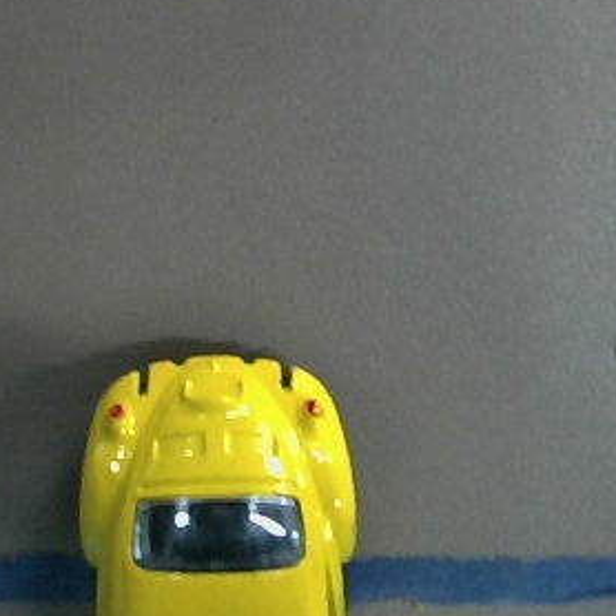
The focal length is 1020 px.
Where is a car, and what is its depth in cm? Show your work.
Position in the image: (218, 510)
Opposite edges: (96, 568), (342, 568)
Span in pixels = 342 - 96 = 246 px
True span ≈ 4.1 cm
Depth = focal length · true span / span in pixels = 1020 · 4.1 / 246 = 17.0 cm
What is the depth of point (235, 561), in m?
0.165
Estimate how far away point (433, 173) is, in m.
0.187
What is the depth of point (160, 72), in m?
0.185
